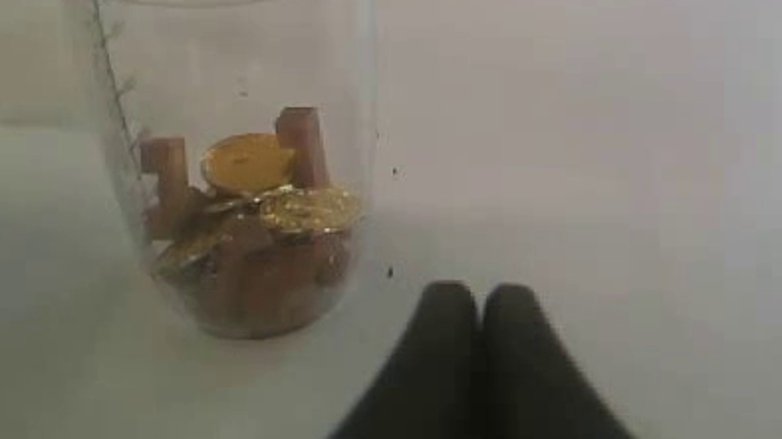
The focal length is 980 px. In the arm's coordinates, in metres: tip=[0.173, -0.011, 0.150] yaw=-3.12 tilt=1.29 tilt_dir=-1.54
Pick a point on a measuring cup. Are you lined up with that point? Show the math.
Measuring cup: pixel (211, 68)
Going straight down, the gripper lands: below the image
Gap right in the image ≈ -0.069 m
Gap up in the image ≈ 0.142 m
Image right, in the arm's axes = (cos(yaw), sin(yaw)) = (cos(-3.12), sin(-3.12)) = (-1.000, -0.022)
Image up, in the arm's axes = (-sin(yaw), cos(yaw)) = (0.022, -1.000)
Move = gap right × image right + gap up × image up = -0.069 × (-1.000, -0.022) + 0.142 × (0.022, -1.000) = (0.072, -0.140) m
Goal = tip + move = (0.173, -0.011) + (0.072, -0.140) = (0.245, -0.151) m
Distance to move = √(0.072² + (-0.140)²) = 0.157 m
Lined up (within 0.02 m)? 0.157 ≥ 0.02, so no
